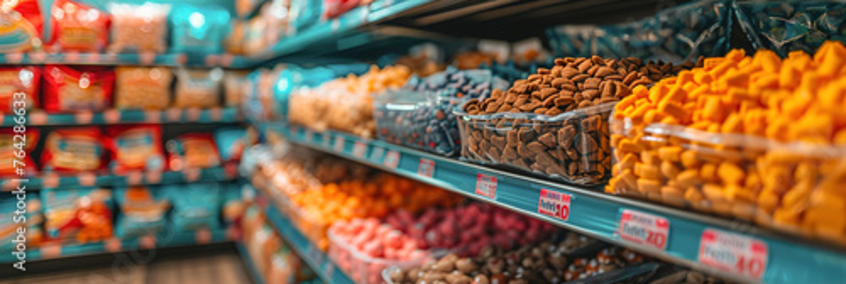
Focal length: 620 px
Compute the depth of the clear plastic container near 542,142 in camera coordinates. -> Looks like 75.2 cm.
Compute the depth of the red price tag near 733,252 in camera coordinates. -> Looks like 57.9 cm.
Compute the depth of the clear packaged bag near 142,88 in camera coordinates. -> Looks like 232.4 cm.
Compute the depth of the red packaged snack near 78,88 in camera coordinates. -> Looks like 221.1 cm.
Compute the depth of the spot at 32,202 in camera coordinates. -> Looks like 216.7 cm.
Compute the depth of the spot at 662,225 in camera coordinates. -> Looks like 62.6 cm.
